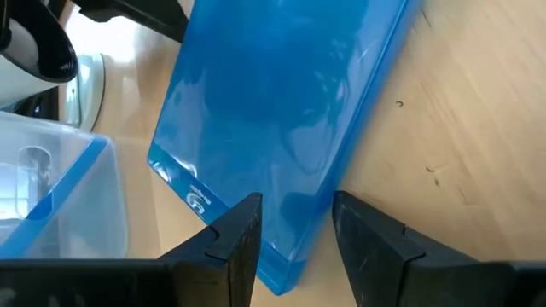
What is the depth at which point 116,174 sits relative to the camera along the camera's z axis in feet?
0.81

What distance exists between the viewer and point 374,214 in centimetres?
8.2

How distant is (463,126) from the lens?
0.09 m

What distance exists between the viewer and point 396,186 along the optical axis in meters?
0.10

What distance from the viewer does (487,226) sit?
0.08 meters

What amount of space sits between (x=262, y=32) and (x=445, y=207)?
10.7 centimetres

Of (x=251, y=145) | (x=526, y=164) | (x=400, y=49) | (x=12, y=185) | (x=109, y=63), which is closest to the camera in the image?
(x=526, y=164)

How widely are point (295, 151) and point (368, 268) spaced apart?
0.05 meters

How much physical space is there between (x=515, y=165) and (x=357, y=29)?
0.07 meters

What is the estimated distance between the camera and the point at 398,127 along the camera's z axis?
0.320 feet

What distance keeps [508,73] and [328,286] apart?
9.4cm

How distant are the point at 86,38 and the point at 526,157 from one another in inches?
18.59

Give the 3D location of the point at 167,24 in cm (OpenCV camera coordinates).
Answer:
(-7.3, -9.0, 18.6)

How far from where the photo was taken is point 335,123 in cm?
10.5

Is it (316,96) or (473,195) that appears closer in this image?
(473,195)

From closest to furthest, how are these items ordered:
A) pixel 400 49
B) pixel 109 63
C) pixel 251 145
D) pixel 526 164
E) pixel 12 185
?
pixel 526 164, pixel 400 49, pixel 251 145, pixel 12 185, pixel 109 63

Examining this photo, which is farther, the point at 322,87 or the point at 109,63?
the point at 109,63

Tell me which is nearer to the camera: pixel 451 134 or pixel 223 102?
pixel 451 134

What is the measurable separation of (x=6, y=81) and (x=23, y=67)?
0.02 m

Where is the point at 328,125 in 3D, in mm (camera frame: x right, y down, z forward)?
(20, -12, 107)

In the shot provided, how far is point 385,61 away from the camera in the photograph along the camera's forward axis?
0.10 m

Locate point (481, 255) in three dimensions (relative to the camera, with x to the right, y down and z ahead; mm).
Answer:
(60, 29, 80)

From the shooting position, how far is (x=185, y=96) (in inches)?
6.48
